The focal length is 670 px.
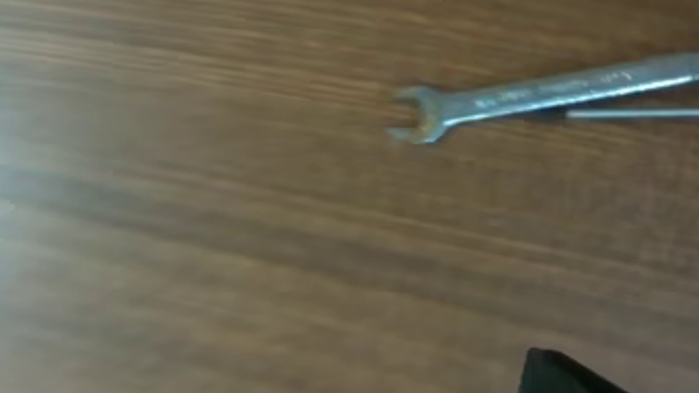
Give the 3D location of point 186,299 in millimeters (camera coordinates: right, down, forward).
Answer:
(-56, 35, 225)

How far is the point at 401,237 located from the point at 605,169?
0.07 meters

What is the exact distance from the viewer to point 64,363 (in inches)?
8.76

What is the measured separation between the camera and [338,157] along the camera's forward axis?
9.08 inches

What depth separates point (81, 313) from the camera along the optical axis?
0.735ft

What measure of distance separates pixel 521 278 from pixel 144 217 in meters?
0.13

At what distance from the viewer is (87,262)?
0.23 meters

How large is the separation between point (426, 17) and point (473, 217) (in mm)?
70

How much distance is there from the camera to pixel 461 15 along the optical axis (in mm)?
236

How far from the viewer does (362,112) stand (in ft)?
0.76

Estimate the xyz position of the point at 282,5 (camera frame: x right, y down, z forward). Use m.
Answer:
(-0.024, -0.069, 0.234)

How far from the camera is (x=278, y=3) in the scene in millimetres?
234

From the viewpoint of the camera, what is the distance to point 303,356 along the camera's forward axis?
0.23 meters

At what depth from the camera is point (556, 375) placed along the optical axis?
9.2 centimetres

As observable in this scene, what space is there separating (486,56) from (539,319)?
88 mm

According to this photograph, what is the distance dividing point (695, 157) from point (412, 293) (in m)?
0.10

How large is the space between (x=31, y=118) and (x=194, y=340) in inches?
3.92

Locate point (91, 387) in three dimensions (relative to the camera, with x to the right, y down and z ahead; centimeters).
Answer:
(-8.8, 6.5, 22.2)
